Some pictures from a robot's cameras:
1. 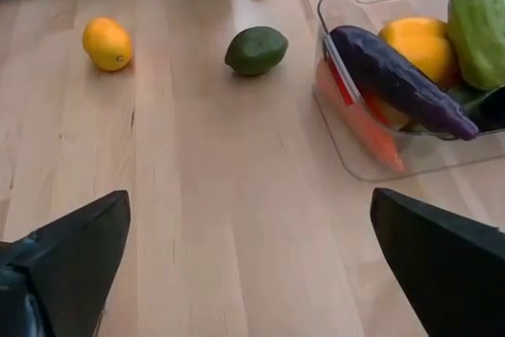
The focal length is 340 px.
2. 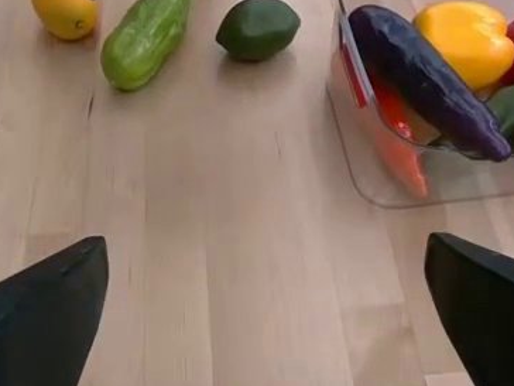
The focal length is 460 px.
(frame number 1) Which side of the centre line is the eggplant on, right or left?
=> Right
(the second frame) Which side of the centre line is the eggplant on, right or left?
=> Right
